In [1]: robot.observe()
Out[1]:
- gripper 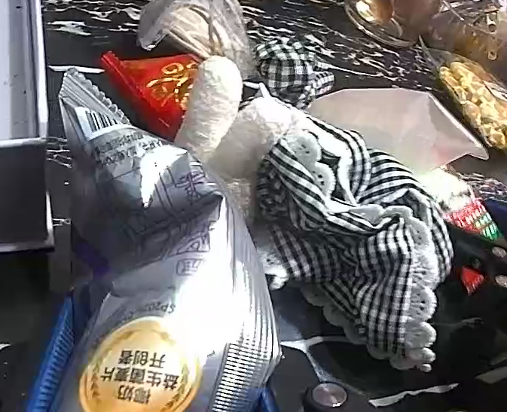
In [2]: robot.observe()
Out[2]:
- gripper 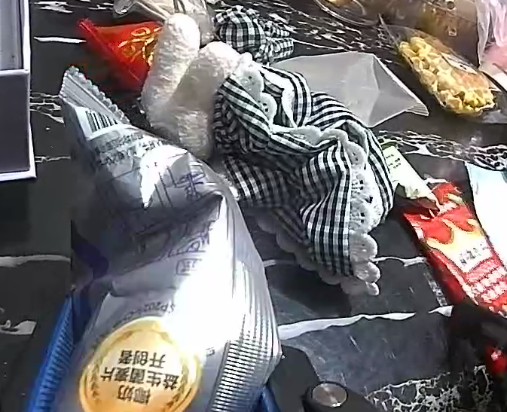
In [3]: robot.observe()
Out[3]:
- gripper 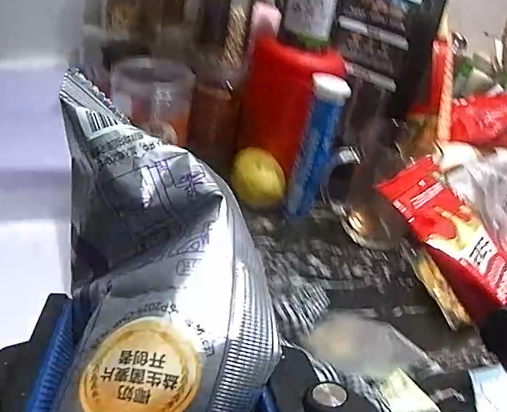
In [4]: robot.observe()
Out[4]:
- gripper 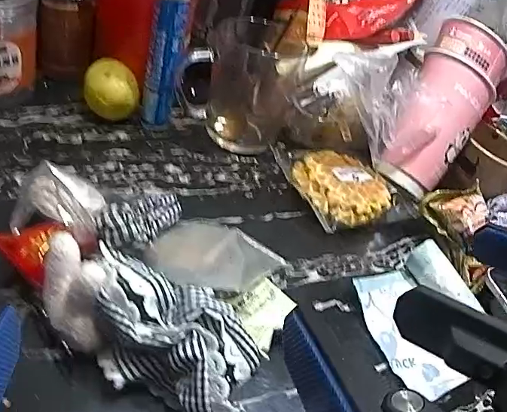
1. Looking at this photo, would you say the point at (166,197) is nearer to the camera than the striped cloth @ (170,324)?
no
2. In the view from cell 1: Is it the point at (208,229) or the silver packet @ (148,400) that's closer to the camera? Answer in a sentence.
The silver packet @ (148,400) is closer.
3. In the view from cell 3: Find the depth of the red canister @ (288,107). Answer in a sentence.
It's 461 mm away.
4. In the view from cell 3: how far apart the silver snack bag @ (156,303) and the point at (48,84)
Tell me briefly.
Around 547 mm, point to point.
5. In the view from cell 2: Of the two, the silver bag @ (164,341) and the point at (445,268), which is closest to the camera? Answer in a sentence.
The silver bag @ (164,341) is in front.
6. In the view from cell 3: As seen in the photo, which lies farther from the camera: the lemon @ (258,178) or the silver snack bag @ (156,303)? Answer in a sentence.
The lemon sits farther back.
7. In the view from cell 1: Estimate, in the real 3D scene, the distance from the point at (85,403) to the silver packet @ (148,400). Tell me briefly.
11 mm
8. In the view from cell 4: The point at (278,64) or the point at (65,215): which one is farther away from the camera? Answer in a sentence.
My answer is the point at (278,64).
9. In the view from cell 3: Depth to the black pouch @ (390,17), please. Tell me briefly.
Somewhere near 475 mm.
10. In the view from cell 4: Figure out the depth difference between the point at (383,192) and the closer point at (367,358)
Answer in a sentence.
My estimate is 109 mm.
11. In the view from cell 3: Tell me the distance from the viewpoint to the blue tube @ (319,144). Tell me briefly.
About 432 mm from the camera.
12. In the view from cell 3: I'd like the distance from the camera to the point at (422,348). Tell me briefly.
Estimated at 368 mm.
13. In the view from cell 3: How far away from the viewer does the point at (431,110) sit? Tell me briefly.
Somewhere near 470 mm.
